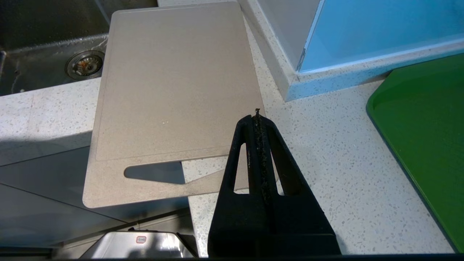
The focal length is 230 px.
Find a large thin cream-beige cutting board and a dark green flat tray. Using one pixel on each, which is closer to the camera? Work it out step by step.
Large thin cream-beige cutting board: at (174, 83), depth ≈ 36.5 cm
Dark green flat tray: at (421, 126), depth ≈ 32.5 cm
Depths: 32.5 < 36.5
Answer: dark green flat tray
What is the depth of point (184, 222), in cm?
107.1
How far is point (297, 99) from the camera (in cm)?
34.9
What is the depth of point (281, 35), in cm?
32.2
